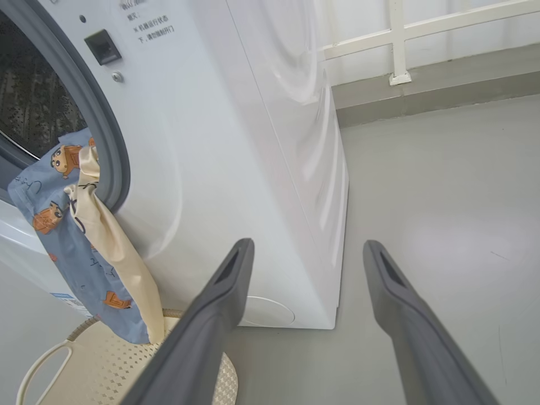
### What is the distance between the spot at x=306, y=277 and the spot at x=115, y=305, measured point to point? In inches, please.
around 11.0 in

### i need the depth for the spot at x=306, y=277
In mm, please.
around 318 mm

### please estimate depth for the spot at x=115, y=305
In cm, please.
around 40.5 cm

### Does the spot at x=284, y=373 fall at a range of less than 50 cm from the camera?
yes

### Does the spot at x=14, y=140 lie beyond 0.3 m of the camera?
yes

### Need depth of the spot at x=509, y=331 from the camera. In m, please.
around 0.323 m

